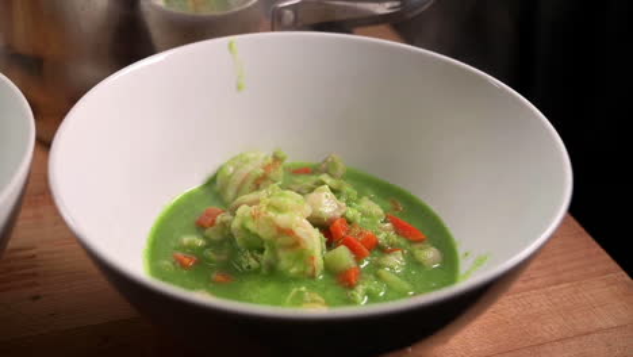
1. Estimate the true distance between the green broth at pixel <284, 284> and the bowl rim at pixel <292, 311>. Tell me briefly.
Roughly 3.9in.
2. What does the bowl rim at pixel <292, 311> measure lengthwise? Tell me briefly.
close to 7.1in
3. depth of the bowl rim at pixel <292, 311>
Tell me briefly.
About 15.4in.
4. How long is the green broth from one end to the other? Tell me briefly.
Somewhere around 5.6in.
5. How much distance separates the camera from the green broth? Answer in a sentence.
It's about 19.3in away.
